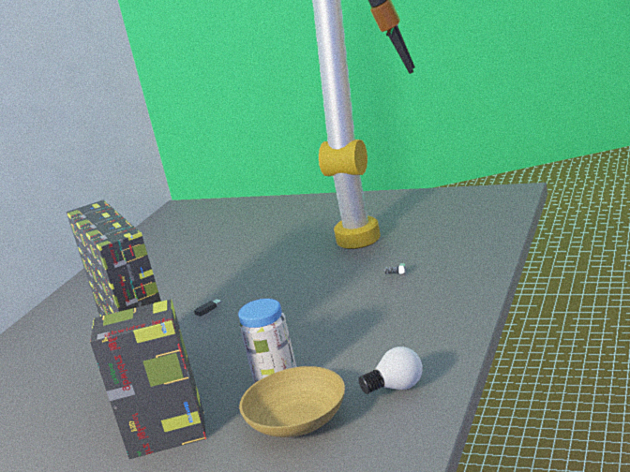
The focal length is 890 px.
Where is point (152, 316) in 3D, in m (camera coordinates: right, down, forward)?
(-0.204, 0.100, 1.117)

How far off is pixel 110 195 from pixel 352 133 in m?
0.596

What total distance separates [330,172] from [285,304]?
26.9 cm

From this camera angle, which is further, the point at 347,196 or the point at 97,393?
the point at 347,196

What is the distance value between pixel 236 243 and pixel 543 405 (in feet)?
3.695

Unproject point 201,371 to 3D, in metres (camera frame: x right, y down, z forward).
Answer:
(-0.170, 0.202, 1.326)

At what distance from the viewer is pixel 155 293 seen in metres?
1.173

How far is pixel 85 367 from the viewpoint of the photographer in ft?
4.617

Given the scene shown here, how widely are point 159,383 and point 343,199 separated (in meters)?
0.605

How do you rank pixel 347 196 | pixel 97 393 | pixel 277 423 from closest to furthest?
pixel 277 423 < pixel 97 393 < pixel 347 196

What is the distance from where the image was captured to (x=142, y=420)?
1134mm

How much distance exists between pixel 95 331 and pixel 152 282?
0.333ft

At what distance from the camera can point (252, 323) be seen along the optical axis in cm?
118.5

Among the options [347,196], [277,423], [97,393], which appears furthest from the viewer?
[347,196]

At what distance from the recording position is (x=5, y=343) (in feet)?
5.074

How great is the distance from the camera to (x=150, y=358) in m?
1.105

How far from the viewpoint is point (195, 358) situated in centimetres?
136.6

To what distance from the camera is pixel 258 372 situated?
121.5cm

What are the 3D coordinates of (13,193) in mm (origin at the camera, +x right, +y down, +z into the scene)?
(-547, -77, 1624)

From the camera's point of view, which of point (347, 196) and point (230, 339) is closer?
point (230, 339)

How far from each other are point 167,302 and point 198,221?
2.592 ft

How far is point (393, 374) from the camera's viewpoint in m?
1.147
